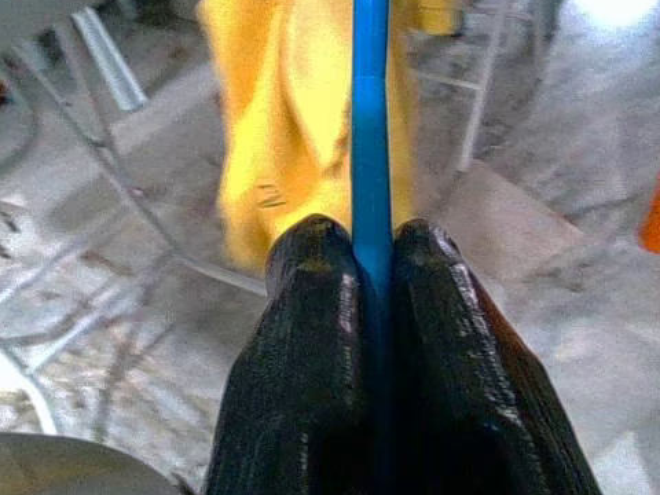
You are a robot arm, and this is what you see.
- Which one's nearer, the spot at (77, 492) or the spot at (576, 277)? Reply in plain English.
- Looks like the spot at (77, 492).
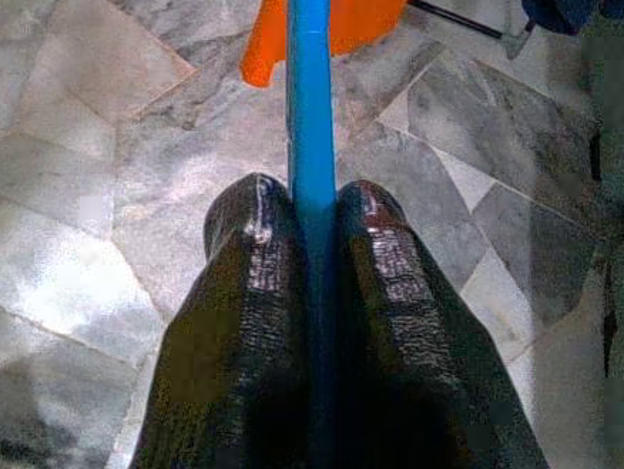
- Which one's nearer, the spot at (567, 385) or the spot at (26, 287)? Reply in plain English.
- Looks like the spot at (26, 287).
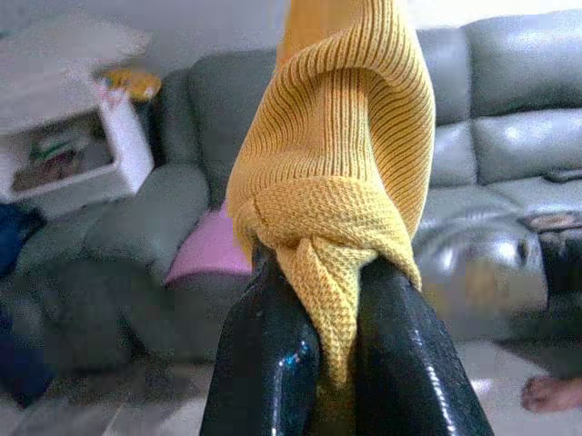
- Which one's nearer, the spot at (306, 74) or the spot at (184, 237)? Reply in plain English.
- Looks like the spot at (306, 74).
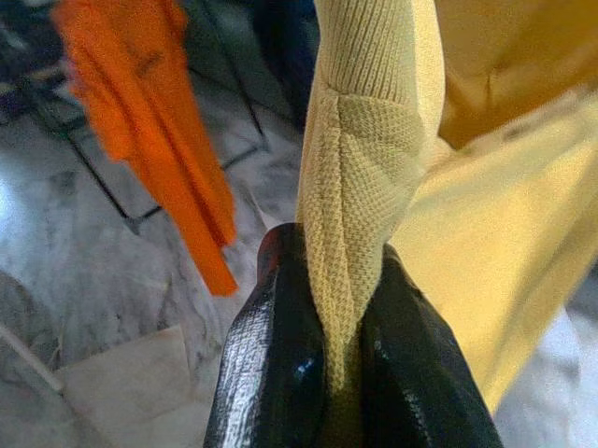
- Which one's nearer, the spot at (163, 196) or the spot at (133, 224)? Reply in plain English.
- Looks like the spot at (163, 196).
